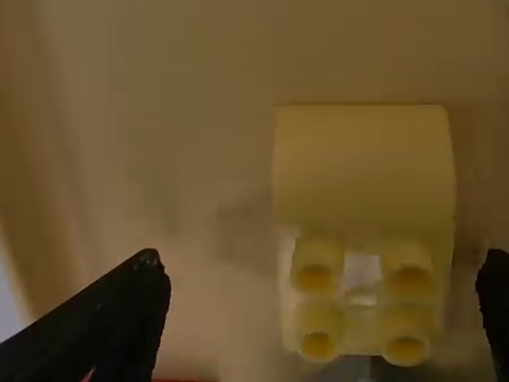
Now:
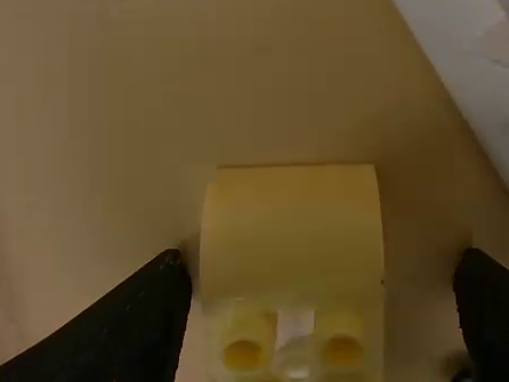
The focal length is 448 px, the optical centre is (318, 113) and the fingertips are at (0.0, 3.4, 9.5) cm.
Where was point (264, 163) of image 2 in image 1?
[328, 101]
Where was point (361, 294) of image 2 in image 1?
[429, 230]
